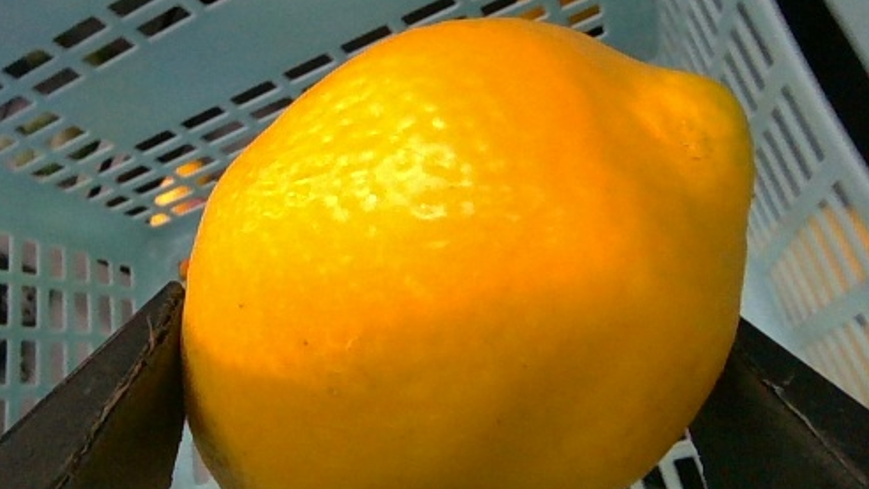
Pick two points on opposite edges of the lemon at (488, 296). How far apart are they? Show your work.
Actual size ≈ 6.5 cm
Edges: (189, 263), (736, 324)
Apparent size = √((736 - 189)² + (324 - 263)²) = 550 px
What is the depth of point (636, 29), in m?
0.309
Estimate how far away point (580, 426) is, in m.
0.070
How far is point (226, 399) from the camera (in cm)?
7.8
